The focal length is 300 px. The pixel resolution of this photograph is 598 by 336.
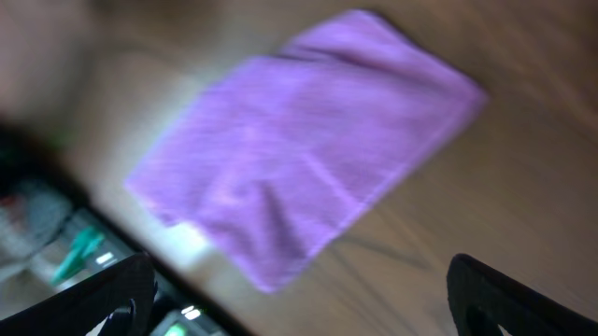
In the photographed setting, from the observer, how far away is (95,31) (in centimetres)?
31.6

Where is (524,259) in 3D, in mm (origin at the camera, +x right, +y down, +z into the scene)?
(224, 91, 294)

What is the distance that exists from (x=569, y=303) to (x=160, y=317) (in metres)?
0.430

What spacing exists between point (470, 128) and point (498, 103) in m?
0.031

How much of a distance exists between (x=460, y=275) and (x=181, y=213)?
0.311 meters

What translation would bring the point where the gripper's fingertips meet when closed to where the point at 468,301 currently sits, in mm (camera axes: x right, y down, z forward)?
(48, 3, -11)

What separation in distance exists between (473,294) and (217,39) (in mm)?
297

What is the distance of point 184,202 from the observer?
1.111 feet

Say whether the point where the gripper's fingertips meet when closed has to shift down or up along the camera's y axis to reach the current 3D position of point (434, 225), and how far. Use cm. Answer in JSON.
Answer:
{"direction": "down", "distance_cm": 2.4}

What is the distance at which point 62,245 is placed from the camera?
34.4 centimetres

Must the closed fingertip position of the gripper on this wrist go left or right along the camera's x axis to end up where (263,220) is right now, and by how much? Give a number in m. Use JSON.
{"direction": "left", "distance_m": 0.035}

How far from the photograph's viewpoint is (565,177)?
0.274m

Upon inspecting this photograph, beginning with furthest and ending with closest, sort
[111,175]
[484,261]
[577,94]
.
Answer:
[111,175] > [484,261] > [577,94]

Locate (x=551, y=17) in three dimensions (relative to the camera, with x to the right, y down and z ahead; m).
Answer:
(0.214, -0.125, 0.252)

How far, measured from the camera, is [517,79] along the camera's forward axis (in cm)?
26.4

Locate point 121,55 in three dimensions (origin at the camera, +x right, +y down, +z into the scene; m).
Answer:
(-0.184, -0.117, 0.317)

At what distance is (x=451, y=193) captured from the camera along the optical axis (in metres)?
0.292

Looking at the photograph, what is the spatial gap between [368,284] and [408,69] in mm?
221

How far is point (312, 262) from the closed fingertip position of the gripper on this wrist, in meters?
0.245

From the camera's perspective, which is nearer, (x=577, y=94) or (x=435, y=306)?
(x=577, y=94)

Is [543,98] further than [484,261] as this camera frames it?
No

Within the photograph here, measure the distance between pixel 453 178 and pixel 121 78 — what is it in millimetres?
356

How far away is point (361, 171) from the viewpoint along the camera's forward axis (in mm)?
295

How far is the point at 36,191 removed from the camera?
0.335 m

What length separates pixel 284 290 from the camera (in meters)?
0.341

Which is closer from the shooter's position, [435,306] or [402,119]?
[402,119]

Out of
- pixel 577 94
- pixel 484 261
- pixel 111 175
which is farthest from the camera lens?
pixel 111 175
